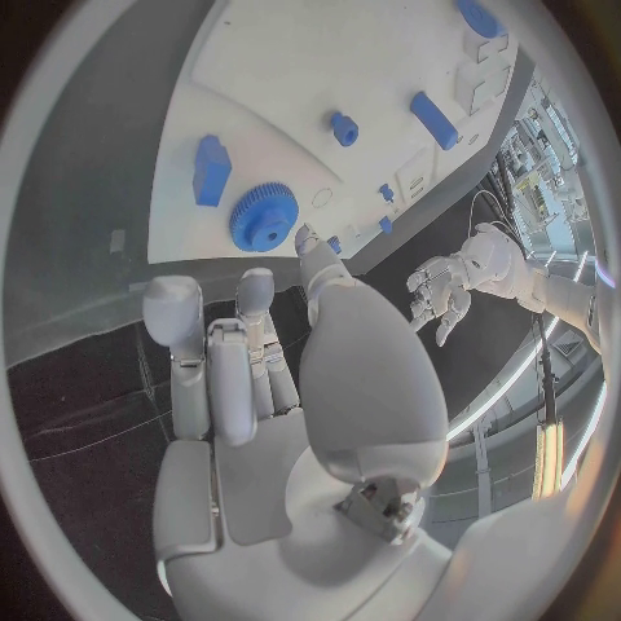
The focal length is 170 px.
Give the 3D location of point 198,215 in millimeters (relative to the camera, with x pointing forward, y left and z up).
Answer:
(104, 76, 54)

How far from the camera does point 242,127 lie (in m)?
0.071

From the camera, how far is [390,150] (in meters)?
0.130

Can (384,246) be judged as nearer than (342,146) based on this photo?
No

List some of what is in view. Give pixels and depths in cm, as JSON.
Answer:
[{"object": "small blue block", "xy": [211, 170], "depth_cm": 6.1}, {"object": "gear", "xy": [264, 215], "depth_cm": 12.0}]

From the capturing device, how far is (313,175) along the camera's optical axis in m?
0.131

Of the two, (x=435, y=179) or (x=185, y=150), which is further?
(x=435, y=179)

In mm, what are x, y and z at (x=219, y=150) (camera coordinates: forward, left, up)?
(64, 41, 61)

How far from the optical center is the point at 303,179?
0.129m

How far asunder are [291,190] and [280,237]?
0.034 meters

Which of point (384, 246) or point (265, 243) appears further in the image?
point (384, 246)

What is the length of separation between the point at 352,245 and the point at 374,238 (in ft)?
0.263

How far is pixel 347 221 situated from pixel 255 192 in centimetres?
16.2

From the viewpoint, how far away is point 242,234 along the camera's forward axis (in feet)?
0.419

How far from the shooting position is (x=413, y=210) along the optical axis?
333 mm

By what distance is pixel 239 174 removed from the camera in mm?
96

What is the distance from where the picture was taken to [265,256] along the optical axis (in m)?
0.216

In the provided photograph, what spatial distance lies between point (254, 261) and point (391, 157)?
0.605 feet
